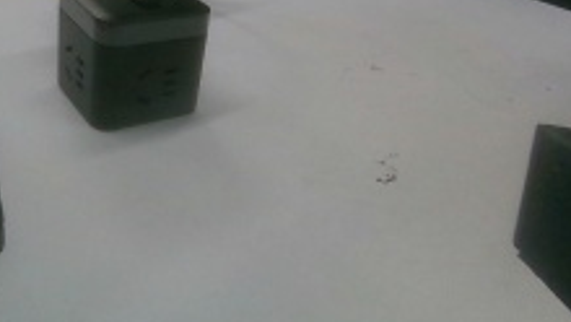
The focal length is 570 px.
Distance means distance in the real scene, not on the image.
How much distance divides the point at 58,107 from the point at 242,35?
0.16 meters

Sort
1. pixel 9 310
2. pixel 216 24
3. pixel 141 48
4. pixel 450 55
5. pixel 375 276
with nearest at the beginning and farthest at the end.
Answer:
pixel 9 310
pixel 375 276
pixel 141 48
pixel 216 24
pixel 450 55

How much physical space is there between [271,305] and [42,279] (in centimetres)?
7.8

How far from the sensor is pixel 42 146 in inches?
9.45

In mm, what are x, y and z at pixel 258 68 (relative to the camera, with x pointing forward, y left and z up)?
(351, 18, 58)

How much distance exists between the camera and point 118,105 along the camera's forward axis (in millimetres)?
256

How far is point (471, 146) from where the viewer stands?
1.077 feet

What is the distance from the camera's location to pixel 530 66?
17.95 inches

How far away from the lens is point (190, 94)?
28.3cm

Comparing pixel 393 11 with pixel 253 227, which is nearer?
pixel 253 227

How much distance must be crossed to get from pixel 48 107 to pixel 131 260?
0.363 feet

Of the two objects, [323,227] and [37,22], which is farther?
[37,22]

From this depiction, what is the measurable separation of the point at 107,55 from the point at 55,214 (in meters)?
0.07

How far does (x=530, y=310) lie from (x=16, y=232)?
7.62 inches

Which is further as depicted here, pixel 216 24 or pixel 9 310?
pixel 216 24

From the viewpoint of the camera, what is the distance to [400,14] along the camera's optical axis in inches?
19.62

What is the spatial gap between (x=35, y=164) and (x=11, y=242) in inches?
1.86

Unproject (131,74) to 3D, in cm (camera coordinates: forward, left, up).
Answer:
(25.1, 7.1, 4.0)

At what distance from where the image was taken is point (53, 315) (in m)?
0.17

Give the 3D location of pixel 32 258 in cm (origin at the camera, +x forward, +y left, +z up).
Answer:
(18.9, 8.8, -3.4)

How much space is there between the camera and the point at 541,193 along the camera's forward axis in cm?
8.7

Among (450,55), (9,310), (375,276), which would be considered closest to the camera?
(9,310)

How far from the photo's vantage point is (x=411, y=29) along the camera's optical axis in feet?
1.54
